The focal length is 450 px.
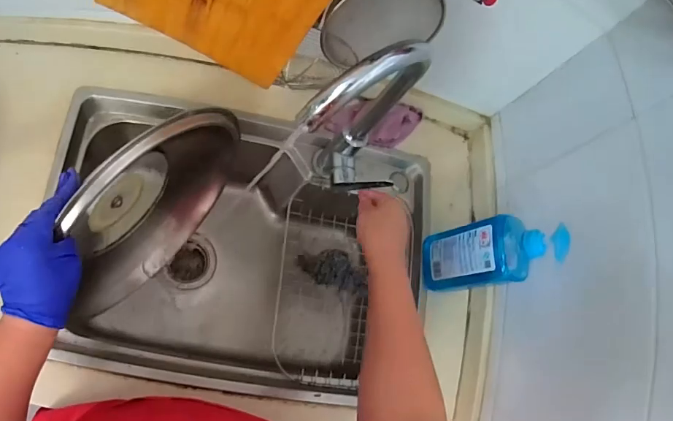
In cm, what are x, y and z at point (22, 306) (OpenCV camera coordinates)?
(-25.3, 7.5, 29.5)

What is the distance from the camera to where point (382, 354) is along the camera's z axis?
0.456 metres

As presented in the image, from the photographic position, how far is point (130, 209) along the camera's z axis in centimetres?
52.0

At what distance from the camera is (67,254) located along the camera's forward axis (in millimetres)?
324

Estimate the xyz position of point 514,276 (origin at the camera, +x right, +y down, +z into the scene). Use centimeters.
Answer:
(26.1, 8.4, 60.9)

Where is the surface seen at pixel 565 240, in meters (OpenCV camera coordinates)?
(0.310, 0.028, 0.543)

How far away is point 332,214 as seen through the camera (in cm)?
79.5

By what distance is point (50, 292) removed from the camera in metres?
0.302

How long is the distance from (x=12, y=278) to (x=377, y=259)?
0.377 m

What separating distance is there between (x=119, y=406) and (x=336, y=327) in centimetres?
49.0

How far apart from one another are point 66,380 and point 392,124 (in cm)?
67.1

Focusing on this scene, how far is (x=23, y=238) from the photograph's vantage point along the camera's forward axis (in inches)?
12.02

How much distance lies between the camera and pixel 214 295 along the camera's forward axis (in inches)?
32.17

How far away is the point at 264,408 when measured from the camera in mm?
586

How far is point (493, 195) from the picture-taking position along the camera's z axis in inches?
31.04
